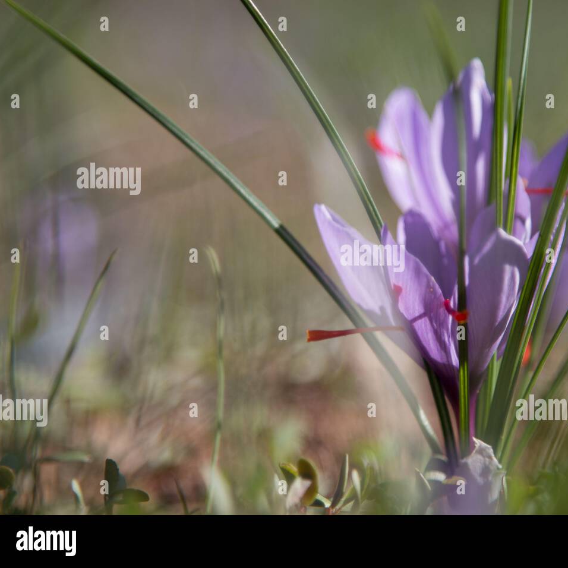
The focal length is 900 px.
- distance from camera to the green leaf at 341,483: 7.3 in
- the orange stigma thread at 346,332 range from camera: 7.1 in
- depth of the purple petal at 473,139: 7.7 in
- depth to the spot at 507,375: 6.9 in
